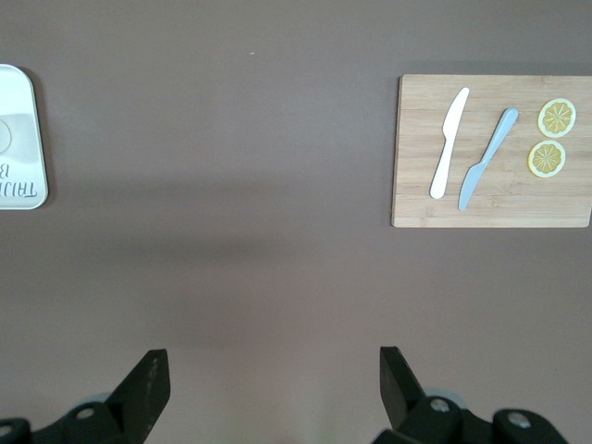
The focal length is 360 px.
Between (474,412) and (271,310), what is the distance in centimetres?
44.1

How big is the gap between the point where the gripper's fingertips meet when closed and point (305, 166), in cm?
44.1

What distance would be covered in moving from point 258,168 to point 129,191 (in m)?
0.216

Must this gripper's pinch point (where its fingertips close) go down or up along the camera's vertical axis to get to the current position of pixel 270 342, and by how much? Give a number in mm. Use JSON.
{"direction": "down", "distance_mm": 154}

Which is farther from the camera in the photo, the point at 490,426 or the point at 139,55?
the point at 139,55

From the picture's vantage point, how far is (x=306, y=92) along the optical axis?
554mm

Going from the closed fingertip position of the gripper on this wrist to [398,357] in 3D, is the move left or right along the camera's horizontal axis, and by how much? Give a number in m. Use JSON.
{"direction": "right", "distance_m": 0.048}

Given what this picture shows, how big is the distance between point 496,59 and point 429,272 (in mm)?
354

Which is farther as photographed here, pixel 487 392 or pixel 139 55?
pixel 487 392

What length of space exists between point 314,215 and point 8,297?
549 mm

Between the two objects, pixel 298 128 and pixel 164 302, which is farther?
pixel 164 302

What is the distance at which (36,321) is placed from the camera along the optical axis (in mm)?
628

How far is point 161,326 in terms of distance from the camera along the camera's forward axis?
632 millimetres

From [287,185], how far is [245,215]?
8.6 cm

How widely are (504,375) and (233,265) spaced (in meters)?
0.542

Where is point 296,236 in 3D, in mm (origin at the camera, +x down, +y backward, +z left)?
(21, -601, 3)

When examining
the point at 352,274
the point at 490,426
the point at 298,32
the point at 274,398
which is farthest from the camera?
the point at 274,398

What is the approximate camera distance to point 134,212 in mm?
590

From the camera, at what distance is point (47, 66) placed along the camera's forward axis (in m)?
0.541

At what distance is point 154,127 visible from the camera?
0.562 m

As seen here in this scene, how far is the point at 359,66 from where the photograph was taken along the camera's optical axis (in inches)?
21.54

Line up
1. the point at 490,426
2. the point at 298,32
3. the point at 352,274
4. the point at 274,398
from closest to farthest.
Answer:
the point at 490,426 < the point at 298,32 < the point at 352,274 < the point at 274,398

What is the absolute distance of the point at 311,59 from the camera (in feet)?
1.786

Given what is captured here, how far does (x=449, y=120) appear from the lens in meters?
0.555

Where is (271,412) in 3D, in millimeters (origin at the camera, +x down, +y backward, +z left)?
(356, -672, 51)

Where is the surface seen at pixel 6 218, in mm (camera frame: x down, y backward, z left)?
(-8, -589, 484)

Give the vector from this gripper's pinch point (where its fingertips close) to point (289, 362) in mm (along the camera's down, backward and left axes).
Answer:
(193, -487, 4)
